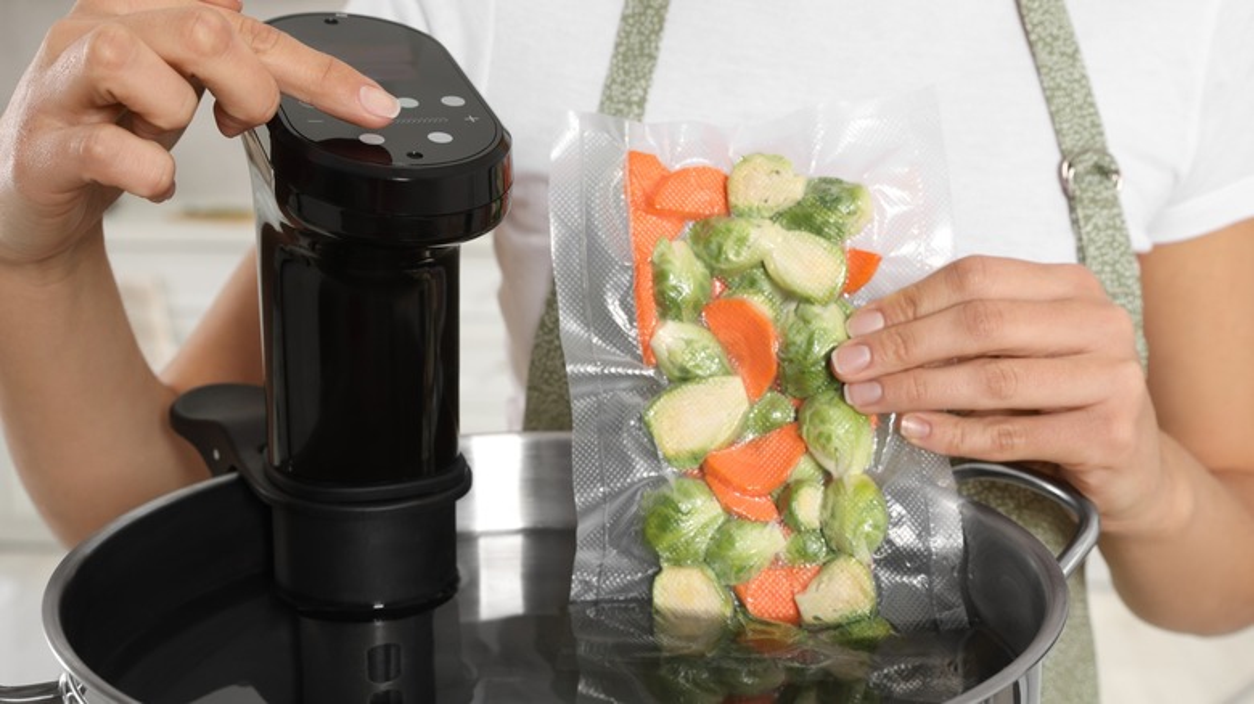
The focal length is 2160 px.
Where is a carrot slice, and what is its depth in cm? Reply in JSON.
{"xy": [645, 240], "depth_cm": 104.6}
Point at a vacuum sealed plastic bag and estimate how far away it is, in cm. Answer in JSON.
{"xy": [748, 368], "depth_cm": 102.7}
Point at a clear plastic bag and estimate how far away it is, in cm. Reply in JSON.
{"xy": [632, 381], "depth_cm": 106.3}
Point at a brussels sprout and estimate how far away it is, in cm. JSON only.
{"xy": [696, 418], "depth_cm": 102.0}
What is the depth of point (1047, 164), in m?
1.282
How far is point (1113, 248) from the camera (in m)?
1.276
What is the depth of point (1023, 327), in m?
1.045
